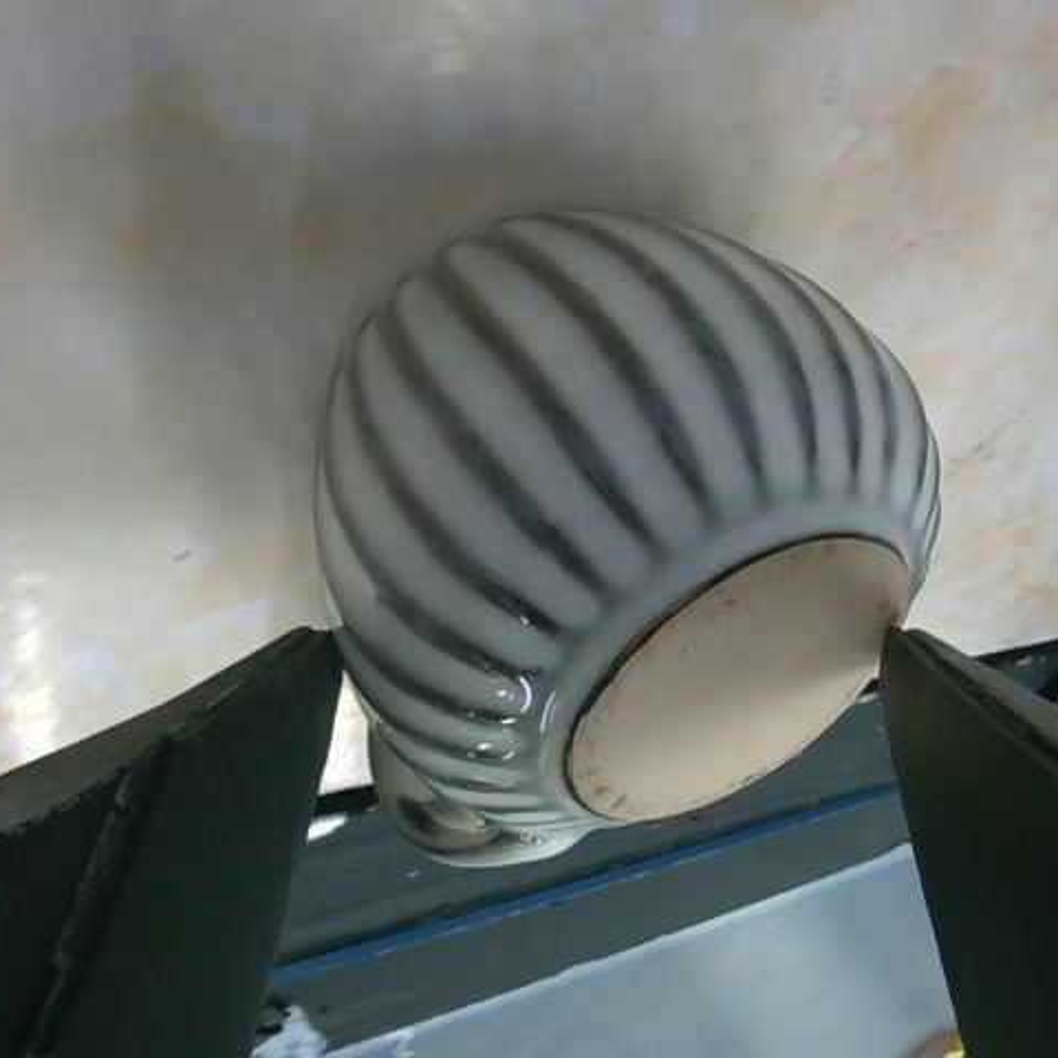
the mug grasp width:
91 mm
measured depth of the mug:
116 mm
